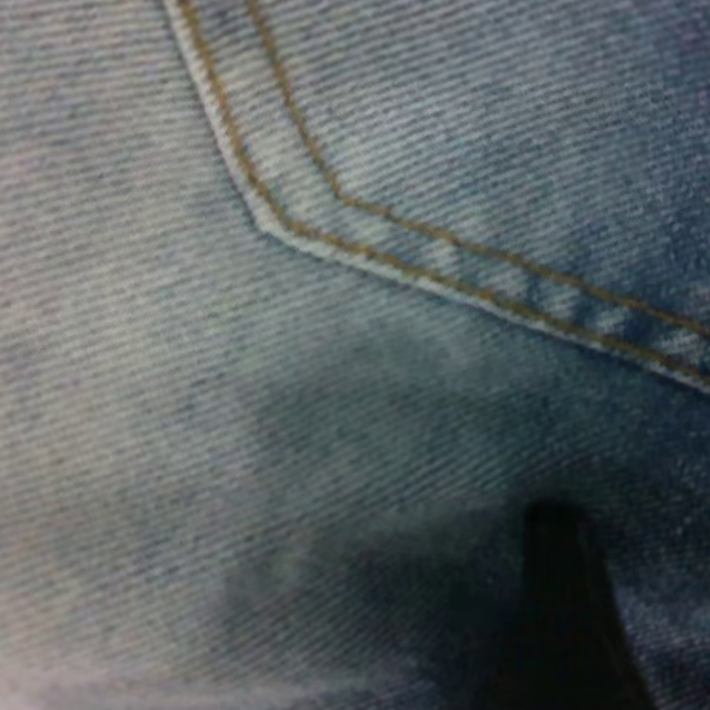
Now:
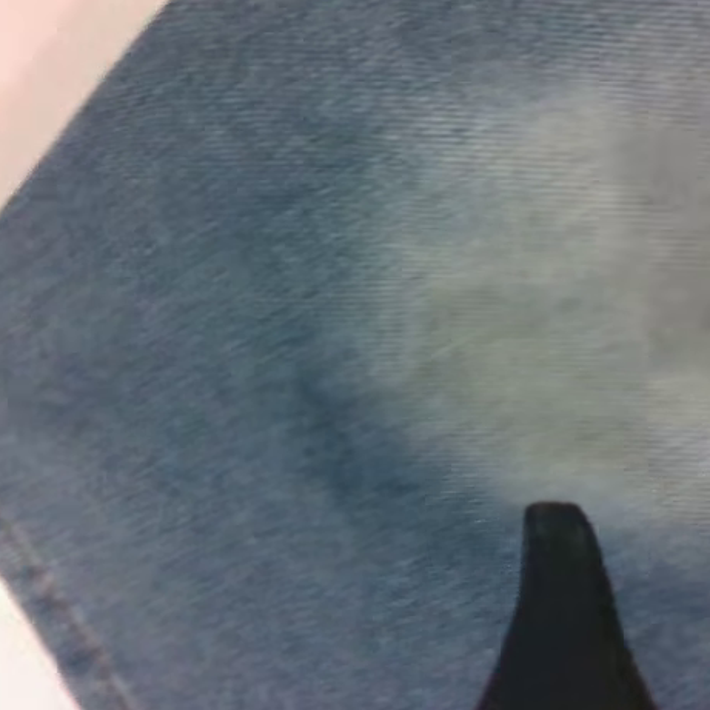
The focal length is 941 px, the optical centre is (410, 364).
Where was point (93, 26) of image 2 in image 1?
out of view
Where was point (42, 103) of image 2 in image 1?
out of view
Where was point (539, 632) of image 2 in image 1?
on the gripper
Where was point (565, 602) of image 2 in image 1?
on the gripper
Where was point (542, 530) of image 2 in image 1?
on the gripper
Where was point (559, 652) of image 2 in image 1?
on the gripper
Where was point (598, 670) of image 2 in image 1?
on the gripper
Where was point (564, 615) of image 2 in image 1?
on the gripper
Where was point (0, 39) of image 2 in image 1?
out of view
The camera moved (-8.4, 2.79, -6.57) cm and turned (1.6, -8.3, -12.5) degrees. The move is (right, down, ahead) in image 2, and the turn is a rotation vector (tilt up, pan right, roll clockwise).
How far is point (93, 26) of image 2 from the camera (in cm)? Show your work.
In image 1: out of view, so can't triangulate
Depth ~ 20.5 cm
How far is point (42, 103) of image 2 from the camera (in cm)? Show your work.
In image 1: out of view, so can't triangulate
Depth ~ 21.2 cm
